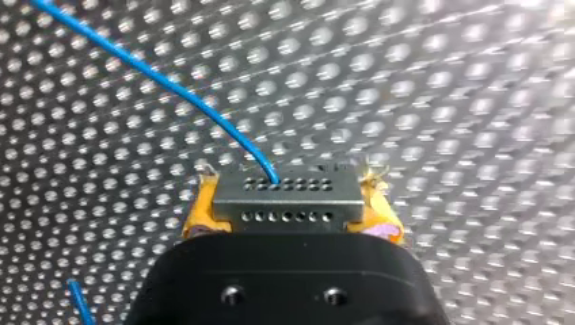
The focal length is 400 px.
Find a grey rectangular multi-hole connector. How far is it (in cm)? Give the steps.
Position in the image: (312, 203)
Endpoints: (213, 200), (361, 198)
Apparent span = sqrt((361 - 213)^2 + (200 - 198)^2) = 148 px
True span ≈ 4.2 cm
Depth = focal length * true span / apparent span = 400 * 4.2 / 148 = 11.4 cm
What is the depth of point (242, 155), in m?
0.28
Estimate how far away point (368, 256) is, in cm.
8.3
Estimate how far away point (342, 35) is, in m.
0.23
